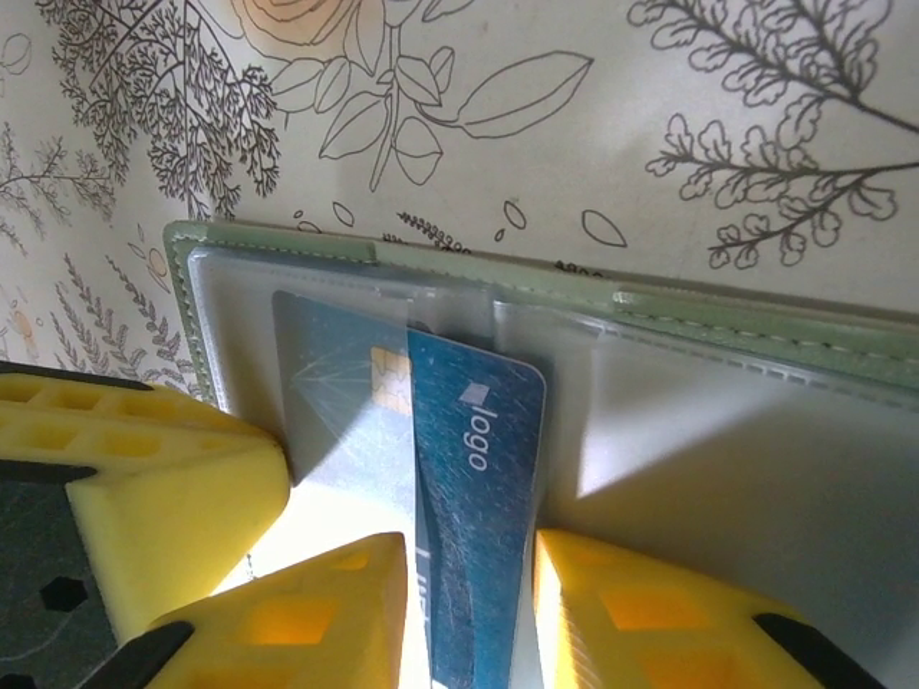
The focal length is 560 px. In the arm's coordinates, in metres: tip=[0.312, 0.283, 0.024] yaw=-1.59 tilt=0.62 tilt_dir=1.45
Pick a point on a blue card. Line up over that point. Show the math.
Blue card: pixel (474, 460)
Going straight down, the gripper lands at: (483, 544)
Gap right in the picture ≈ -0.001 m
Gap up in the picture ≈ 0.017 m
Picture right, in the arm's axes = (cos(yaw), sin(yaw)) = (cos(-1.59), sin(-1.59)) = (-0.019, -1.000)
Picture up, in the arm's axes = (-sin(yaw), cos(yaw)) = (1.000, -0.019)
Move = gap right × picture right + gap up × picture up = -0.001 × (-0.019, -1.000) + 0.017 × (1.000, -0.019) = (0.017, 0.001) m
Target = tip + move = (0.312, 0.283) + (0.017, 0.001) = (0.329, 0.284) m
Distance to move = √(0.017² + 0.001²) = 0.017 m
Already lined up (within 0.02 m)? 0.017 < 0.02, so yes
